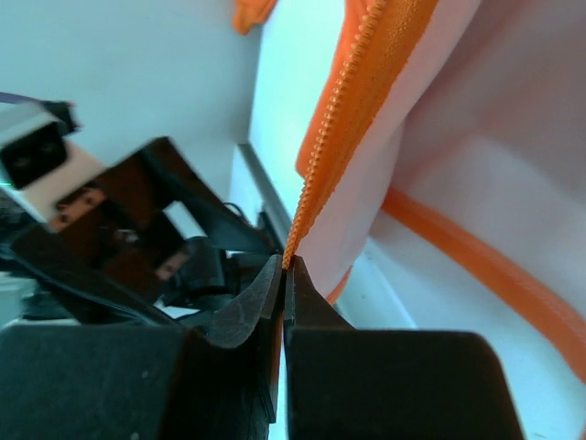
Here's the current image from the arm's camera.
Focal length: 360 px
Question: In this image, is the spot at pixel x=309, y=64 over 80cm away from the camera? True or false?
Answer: false

